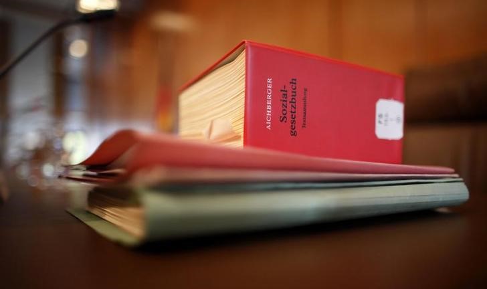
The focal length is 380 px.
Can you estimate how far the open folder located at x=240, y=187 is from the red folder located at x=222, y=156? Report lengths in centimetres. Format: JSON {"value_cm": 2.7}
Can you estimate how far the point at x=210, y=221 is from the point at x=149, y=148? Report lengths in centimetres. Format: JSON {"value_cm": 6.6}
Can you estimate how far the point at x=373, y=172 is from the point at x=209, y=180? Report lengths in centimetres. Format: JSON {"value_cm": 17.9}
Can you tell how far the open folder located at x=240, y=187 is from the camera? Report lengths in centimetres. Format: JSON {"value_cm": 28.2}
